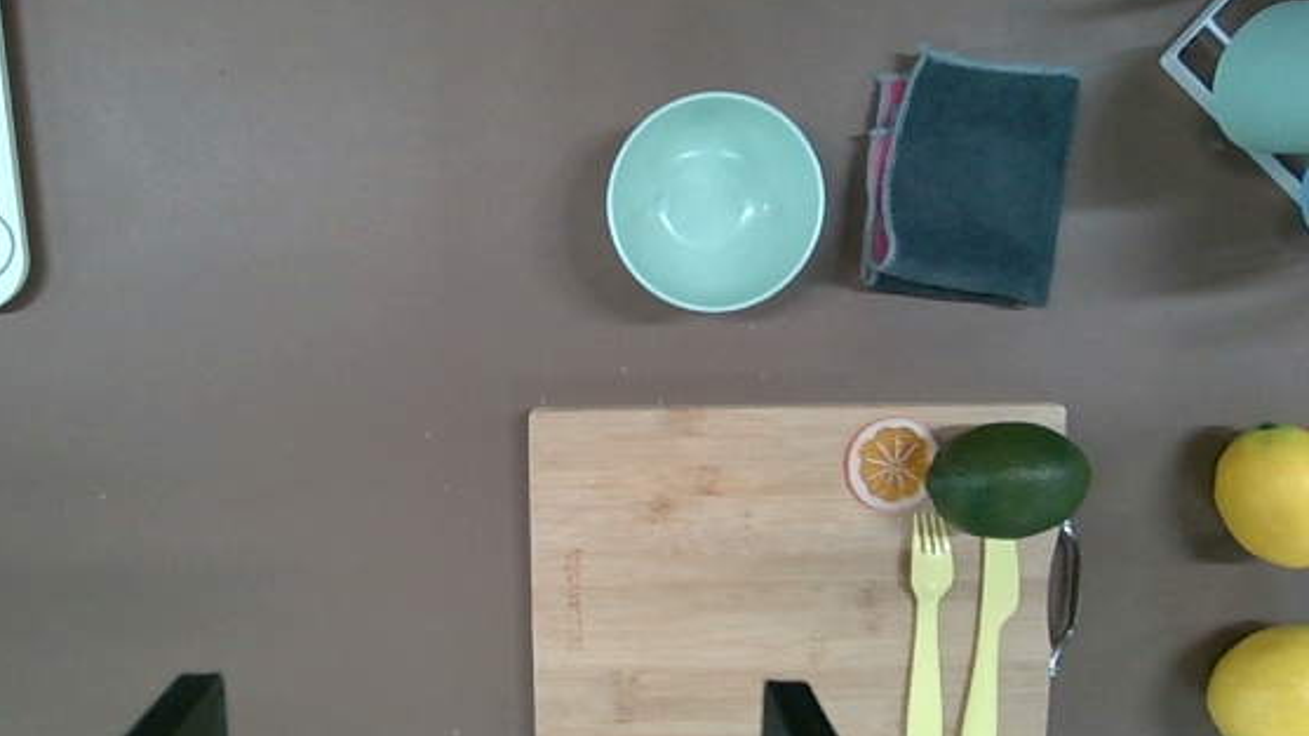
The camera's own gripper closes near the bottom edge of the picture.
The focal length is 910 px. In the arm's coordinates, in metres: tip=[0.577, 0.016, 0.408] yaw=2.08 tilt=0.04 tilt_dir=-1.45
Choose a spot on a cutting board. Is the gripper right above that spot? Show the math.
Cutting board: at (743, 581)
Where the gripper would land: (562, 399)
Gap right in the image ~ 0.113 m
Gap up in the image ~ -0.115 m
Image right, in the arm's axes = (cos(yaw), sin(yaw)) = (cos(2.08), sin(2.08)) = (-0.487, 0.873)
Image up, in the arm's axes = (-sin(yaw), cos(yaw)) = (-0.873, -0.487)
Move = gap right * image right + gap up * image up = 0.113 * (-0.487, 0.873) + (-0.115) * (-0.873, -0.487) = (0.045, 0.155) m
New position = tip + move = (0.577, 0.016) + (0.045, 0.155) = (0.622, 0.171) m
Distance to move = sqrt(0.045**2 + 0.155**2) = 0.161 m
Lined up (within 0.02 m)? 0.161 >= 0.02, so no
